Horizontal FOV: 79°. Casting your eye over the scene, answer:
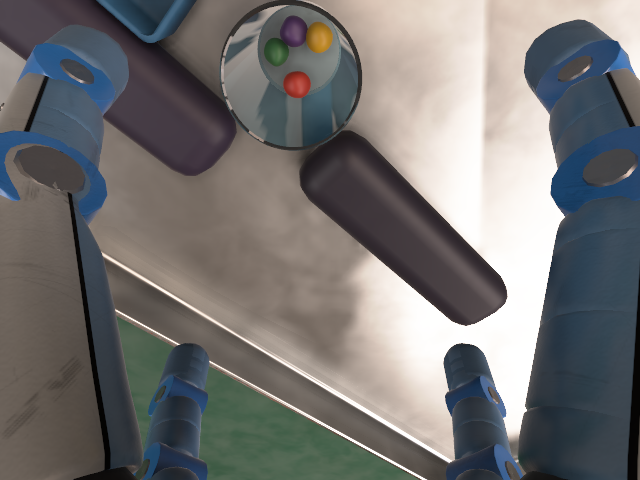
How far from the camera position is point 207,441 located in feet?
1.836

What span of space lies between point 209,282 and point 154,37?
22.0 cm

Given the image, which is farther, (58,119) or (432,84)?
(432,84)

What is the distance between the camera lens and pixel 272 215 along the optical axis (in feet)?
1.093

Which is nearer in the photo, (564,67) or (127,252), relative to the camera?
(564,67)

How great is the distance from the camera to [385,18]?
249mm

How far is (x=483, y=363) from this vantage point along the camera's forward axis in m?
0.160

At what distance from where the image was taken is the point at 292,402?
419 mm

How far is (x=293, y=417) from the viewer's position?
52.3cm

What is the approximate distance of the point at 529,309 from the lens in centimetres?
39.6

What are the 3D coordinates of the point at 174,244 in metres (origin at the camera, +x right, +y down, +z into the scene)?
(-0.132, 0.004, 0.351)

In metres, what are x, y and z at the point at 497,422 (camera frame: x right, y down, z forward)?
(0.061, 0.063, 0.133)

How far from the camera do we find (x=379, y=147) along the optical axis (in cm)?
29.8

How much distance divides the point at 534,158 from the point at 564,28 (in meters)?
0.236

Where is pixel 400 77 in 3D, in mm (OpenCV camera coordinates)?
(56, -112, 269)

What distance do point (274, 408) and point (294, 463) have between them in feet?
0.487

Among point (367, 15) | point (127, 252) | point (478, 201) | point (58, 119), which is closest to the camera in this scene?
point (58, 119)

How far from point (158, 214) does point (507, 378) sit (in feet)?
1.397

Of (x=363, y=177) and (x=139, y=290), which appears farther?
(x=139, y=290)

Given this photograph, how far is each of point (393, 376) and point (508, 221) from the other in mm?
230

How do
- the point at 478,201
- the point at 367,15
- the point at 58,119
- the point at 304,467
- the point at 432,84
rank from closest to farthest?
the point at 58,119, the point at 367,15, the point at 432,84, the point at 478,201, the point at 304,467

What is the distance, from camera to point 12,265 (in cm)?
4.9

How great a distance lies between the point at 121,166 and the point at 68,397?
0.304 meters
